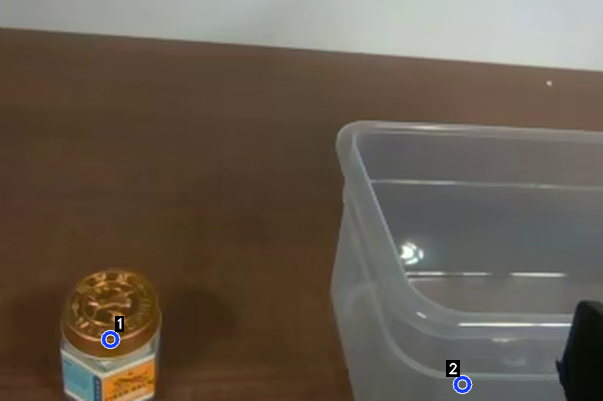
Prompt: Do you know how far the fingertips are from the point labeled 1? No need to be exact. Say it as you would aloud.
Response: sixteen centimetres

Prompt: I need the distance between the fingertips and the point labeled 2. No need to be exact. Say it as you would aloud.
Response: sixteen centimetres

